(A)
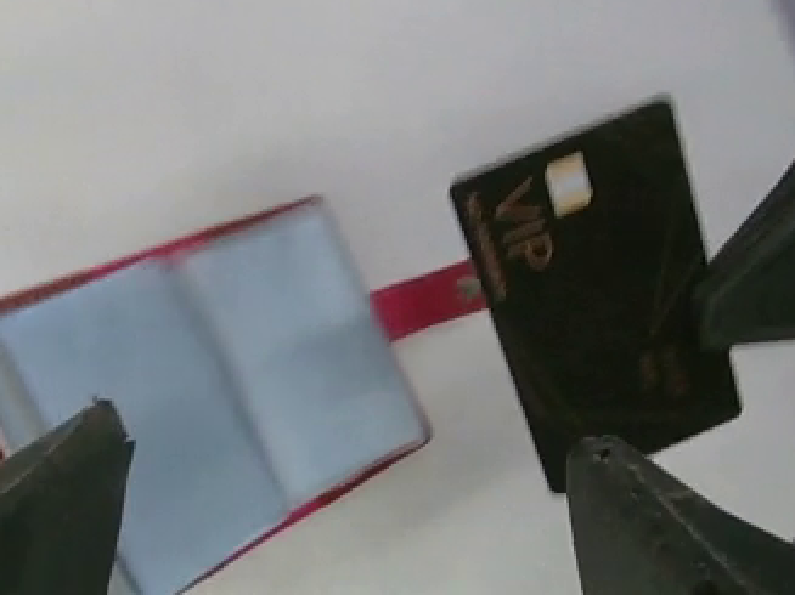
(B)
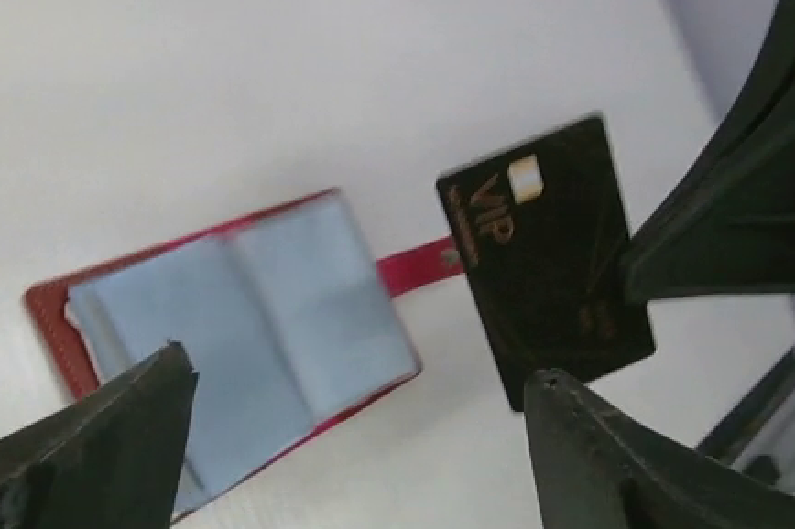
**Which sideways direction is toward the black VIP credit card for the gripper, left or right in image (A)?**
right

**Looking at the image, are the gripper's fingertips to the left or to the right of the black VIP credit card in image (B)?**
left

